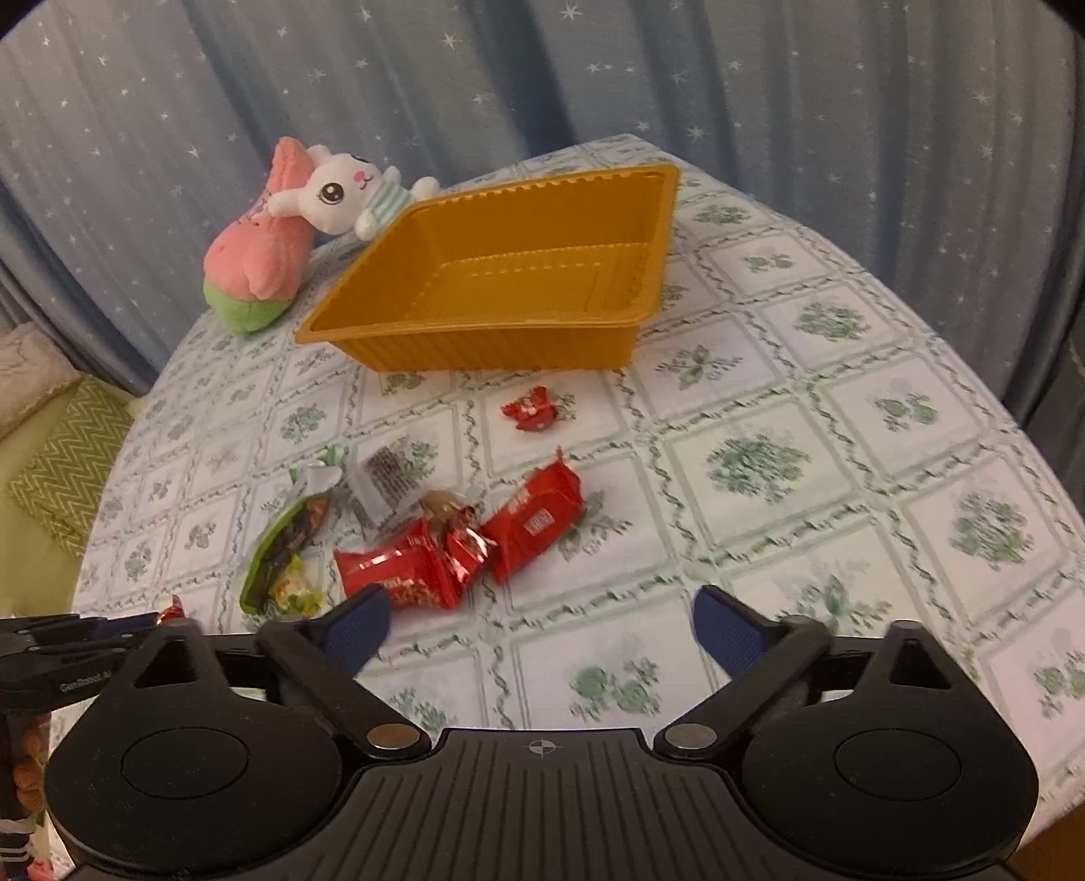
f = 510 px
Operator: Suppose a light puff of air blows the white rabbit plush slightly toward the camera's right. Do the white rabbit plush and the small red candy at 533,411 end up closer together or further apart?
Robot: Closer together.
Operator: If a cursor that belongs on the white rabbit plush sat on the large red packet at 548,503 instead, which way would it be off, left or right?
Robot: Right.
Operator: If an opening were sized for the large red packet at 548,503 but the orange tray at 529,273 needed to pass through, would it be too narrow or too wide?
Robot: Too narrow.
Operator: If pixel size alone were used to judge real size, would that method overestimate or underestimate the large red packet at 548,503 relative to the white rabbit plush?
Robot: Overestimate.
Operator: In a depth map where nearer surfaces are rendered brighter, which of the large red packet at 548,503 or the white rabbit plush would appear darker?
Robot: The white rabbit plush.
